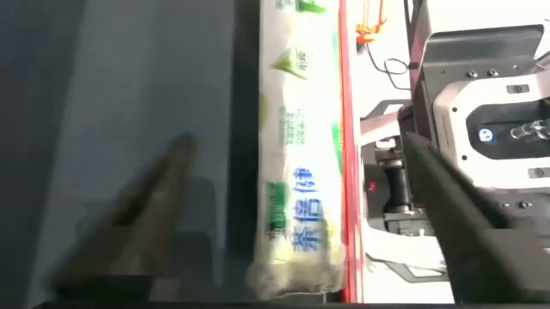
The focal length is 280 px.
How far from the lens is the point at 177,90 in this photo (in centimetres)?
15.6

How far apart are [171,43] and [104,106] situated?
0.052m

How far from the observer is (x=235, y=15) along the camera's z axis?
0.562 feet

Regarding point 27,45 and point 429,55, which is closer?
point 27,45

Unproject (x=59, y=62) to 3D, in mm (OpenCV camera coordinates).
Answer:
(-120, -53, 155)

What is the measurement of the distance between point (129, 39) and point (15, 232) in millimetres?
115

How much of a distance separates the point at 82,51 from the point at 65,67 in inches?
0.50

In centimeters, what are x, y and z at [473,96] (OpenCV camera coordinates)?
(23.6, -7.3, 33.0)

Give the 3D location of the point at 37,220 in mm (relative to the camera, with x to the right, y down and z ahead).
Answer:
(-116, 30, 136)

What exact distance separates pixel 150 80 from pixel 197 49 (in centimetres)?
3.2

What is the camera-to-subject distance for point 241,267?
0.141 m

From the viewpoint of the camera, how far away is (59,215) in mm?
135

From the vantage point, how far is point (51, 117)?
0.147 m

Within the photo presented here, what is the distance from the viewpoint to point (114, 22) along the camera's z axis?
0.162 m

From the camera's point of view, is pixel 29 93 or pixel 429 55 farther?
pixel 429 55

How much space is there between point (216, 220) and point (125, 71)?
0.097 metres

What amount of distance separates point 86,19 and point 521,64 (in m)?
0.454

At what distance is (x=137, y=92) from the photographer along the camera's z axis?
0.501ft

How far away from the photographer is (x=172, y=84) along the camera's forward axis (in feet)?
0.513

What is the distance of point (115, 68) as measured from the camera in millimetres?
155
